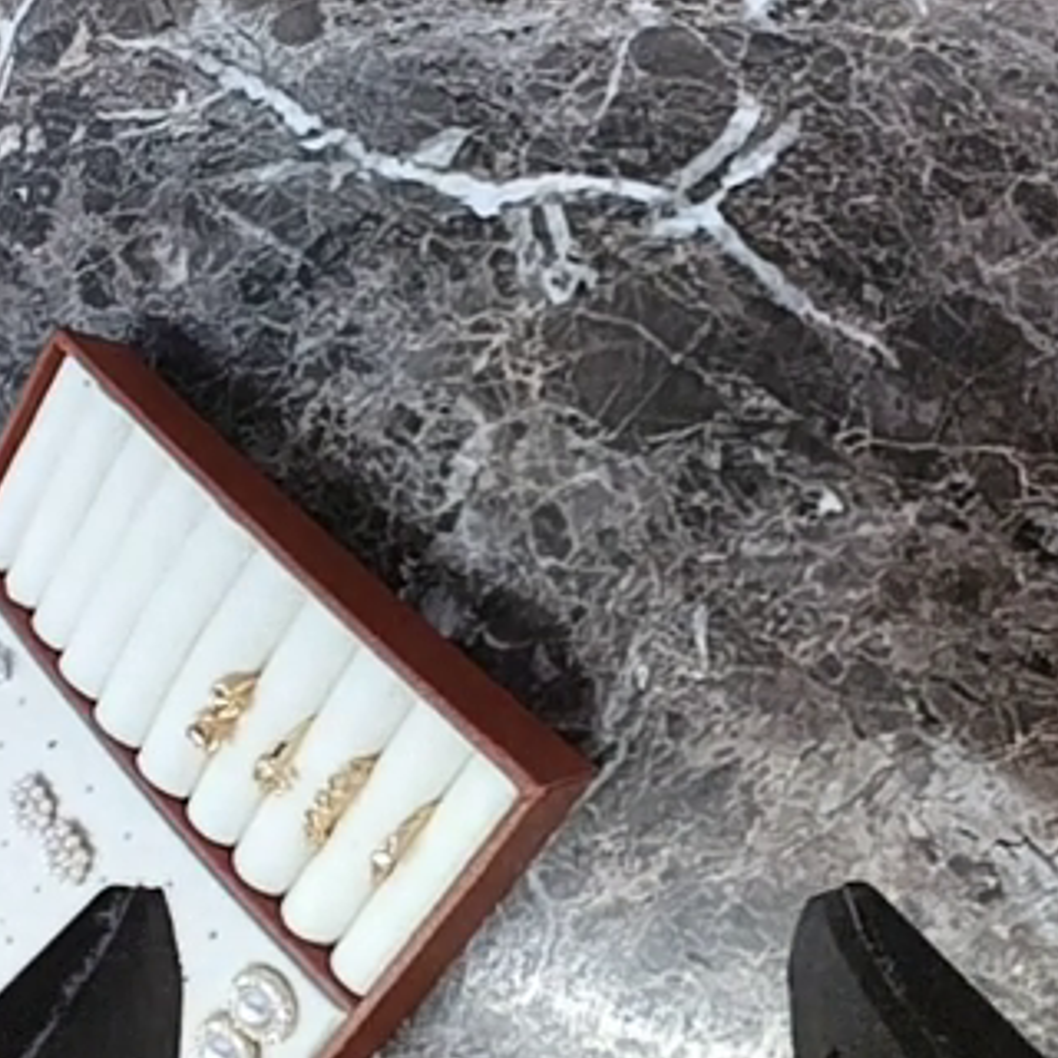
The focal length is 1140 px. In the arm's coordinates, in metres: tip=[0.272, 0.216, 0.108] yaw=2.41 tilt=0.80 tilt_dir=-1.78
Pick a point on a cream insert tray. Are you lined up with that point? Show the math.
Cream insert tray: pixel (87, 537)
Where the gripper would land if lowered straight down: (759, 795)
Error right in the image ≈ -0.139 m
Error up in the image ≈ 0.049 m
Image right, in the arm's axes = (cos(yaw), sin(yaw)) = (cos(2.41), sin(2.41)) = (-0.744, 0.668)
Image up, in the arm's axes = (-sin(yaw), cos(yaw)) = (-0.668, -0.744)
Move = error right × image right + error up × image up = -0.139 × (-0.744, 0.668) + 0.049 × (-0.668, -0.744) = (0.071, -0.129) m
New position = tip + move = (0.272, 0.216) + (0.071, -0.129) = (0.343, 0.087) m
Distance to move = √(0.071² + (-0.129)²) = 0.147 m
Lined up (within 0.02 m)? 0.147 ≥ 0.02, so no
